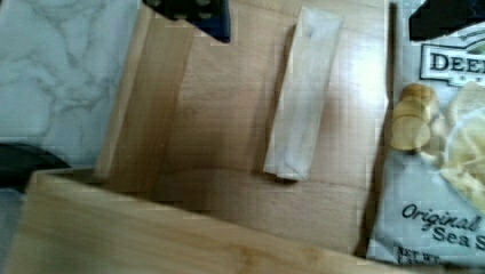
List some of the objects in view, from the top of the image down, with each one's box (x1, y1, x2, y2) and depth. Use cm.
- silver chip bag: [366, 0, 485, 268]; 22.6 cm
- wooden drawer: [7, 0, 404, 274]; 27.4 cm
- white rectangular block: [264, 7, 343, 182]; 24.2 cm
- black round object: [0, 143, 70, 192]; 28.8 cm

